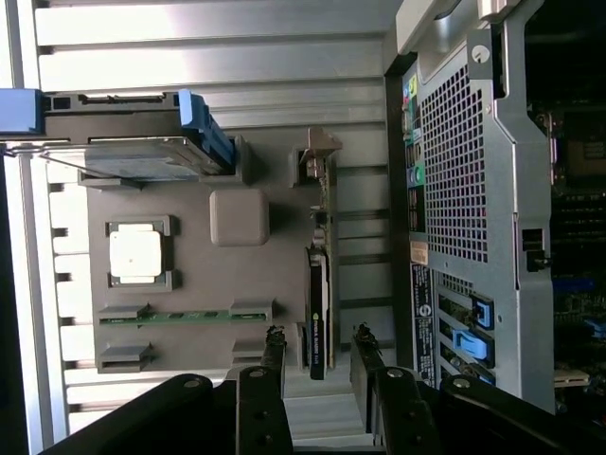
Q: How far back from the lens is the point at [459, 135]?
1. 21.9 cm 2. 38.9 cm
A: 1
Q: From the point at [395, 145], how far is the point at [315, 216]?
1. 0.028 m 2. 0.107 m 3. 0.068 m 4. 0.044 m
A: 2
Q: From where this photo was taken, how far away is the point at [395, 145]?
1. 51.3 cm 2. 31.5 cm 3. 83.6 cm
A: 2
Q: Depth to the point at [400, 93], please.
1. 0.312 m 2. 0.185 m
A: 1
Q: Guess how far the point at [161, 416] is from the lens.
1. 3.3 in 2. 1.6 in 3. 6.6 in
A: 1
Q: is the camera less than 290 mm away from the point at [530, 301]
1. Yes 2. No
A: 1
